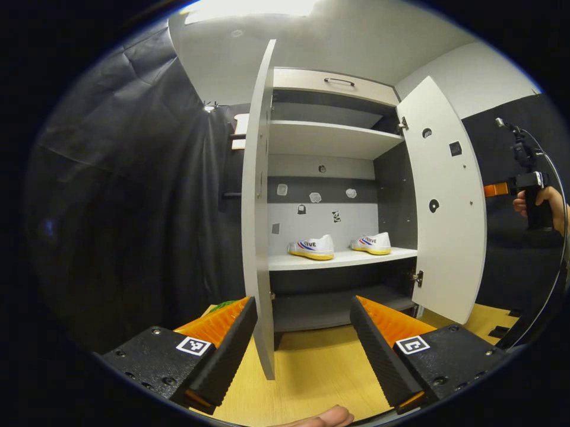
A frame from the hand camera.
Relative to the camera, pixel x=440, y=208 sits at a depth of 37.5 centimeters.
Relative to the camera, the shoe cabinet @ x=333, y=142 sits at a depth of 60.8 centimeters.
Relative to the camera, pixel x=355, y=96 sits at a depth of 49.3 centimeters.
Relative to the camera, pixel x=382, y=101 sits at a depth of 49.3 centimeters.
